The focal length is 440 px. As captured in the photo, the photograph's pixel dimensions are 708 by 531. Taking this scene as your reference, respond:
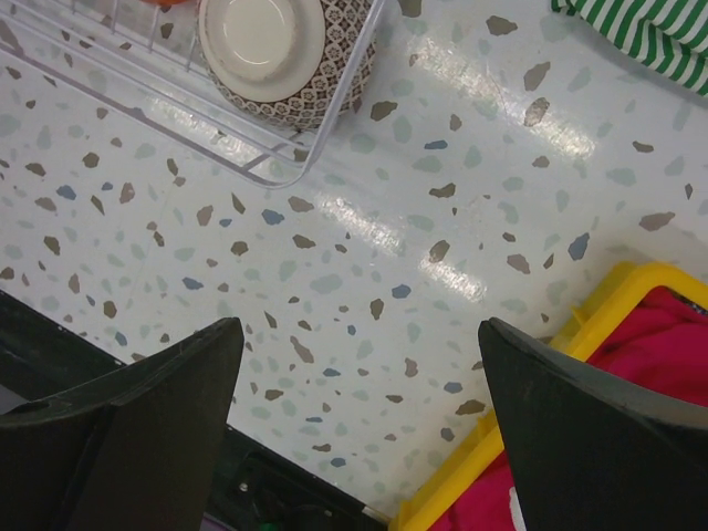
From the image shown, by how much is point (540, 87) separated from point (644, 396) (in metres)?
0.266

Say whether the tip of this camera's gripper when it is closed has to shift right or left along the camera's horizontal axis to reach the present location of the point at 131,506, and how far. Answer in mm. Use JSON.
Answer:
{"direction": "left", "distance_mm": 41}

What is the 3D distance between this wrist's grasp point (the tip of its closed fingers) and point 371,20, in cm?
13.8

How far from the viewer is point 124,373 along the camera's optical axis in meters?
0.094

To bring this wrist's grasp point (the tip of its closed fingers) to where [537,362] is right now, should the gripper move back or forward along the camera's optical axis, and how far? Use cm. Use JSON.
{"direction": "back", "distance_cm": 4.9}

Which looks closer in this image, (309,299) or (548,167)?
(548,167)

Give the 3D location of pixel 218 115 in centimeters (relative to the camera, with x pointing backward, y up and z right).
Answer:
(-33.4, 12.1, -11.1)

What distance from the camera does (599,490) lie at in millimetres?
74

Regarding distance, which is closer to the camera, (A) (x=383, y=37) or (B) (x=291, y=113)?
(B) (x=291, y=113)

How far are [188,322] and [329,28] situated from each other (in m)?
0.286

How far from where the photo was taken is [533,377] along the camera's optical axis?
3.99 inches

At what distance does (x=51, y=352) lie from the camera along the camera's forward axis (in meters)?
0.443

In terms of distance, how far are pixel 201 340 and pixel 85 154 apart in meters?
0.333

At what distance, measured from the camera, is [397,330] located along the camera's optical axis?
14.65 inches

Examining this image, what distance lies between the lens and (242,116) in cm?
33.1

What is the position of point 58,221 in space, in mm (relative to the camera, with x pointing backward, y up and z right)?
(-392, 46, -277)

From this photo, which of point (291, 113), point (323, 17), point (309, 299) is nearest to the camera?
point (323, 17)

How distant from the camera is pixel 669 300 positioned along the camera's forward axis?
276 millimetres

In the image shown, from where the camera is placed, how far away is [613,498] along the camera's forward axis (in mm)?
70

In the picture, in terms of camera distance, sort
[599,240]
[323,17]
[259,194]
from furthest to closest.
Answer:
1. [259,194]
2. [599,240]
3. [323,17]

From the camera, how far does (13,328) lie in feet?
1.447

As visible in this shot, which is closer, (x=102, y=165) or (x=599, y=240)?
(x=599, y=240)

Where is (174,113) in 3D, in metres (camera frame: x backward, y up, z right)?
(-0.340, 0.125, -0.148)

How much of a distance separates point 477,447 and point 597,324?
133mm

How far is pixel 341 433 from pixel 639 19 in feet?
1.270

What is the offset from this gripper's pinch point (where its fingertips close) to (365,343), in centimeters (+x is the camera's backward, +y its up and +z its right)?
(-23.2, -4.4, 0.4)

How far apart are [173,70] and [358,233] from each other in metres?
0.189
